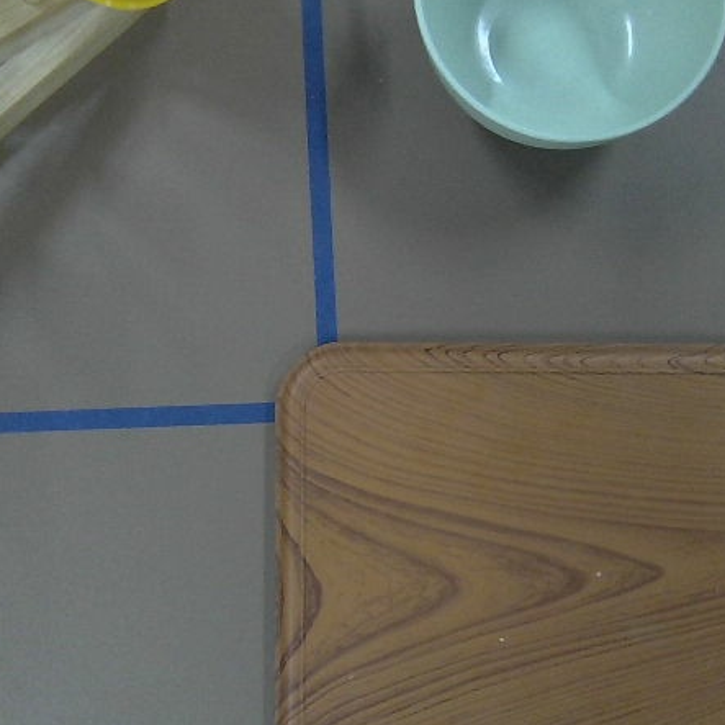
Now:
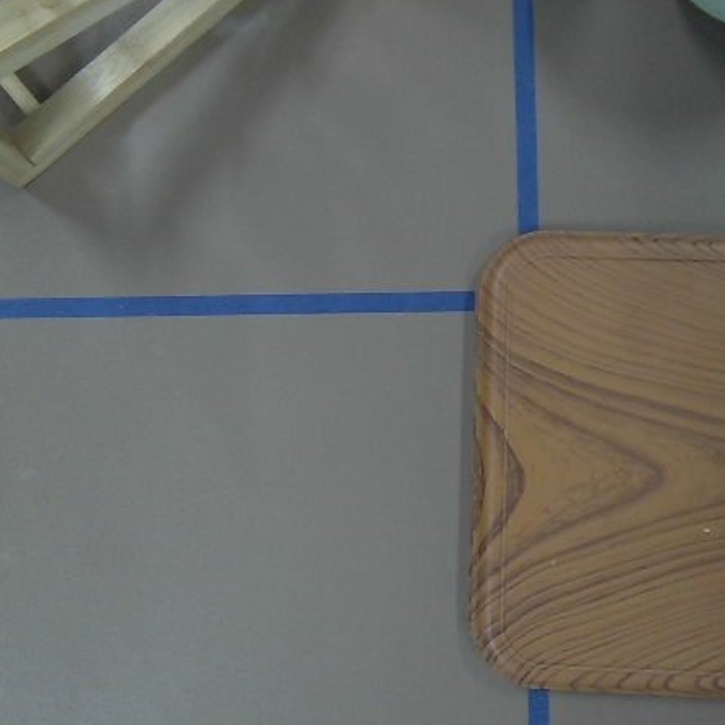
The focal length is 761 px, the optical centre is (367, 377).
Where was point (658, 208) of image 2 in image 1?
[455, 315]
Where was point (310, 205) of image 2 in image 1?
[106, 319]
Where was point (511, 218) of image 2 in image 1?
[310, 328]
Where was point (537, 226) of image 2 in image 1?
[335, 336]
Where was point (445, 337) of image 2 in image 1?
[248, 449]
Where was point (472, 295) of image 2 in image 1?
[272, 406]
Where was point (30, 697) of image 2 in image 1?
out of view
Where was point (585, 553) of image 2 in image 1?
[383, 667]
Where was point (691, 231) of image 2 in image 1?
[487, 338]
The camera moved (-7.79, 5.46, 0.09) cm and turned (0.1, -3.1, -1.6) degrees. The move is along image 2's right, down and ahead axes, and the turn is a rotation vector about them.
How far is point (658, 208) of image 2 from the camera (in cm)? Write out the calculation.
Same point in image 1: (455, 315)
Lens distortion: small
Corrected for the turn = (455, 315) rotated by (-0.1, 3.1, 1.6) degrees = (499, 319)
Parallax in x = 499 - 658 = -159 px
Pixels from centre = 499 - 367 = 132 px
Depth = (focal length · move right - pixels from centre · move ahead) / parallax = (761 · (-7.79) - 132 · 0.09) / (-159) = (-5928.19 - 11.88) / (-159) = -5940.07 / (-159) = 37.4 cm
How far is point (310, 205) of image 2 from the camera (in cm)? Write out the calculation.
Same point in image 1: (106, 319)
Lens distortion: small
Corrected for the turn = (106, 319) rotated by (-0.1, 3.1, 1.6) degrees = (153, 315)
Parallax in x = 153 - 310 = -157 px
Pixels from centre = 153 - 367 = -214 px
Depth = (focal length · move right - pixels from centre · move ahead) / parallax = (761 · (-7.79) - (-214) · 0.09) / (-157) = (-5928.19 - (-19.26)) / (-157) = -5908.93 / (-157) = 37.6 cm
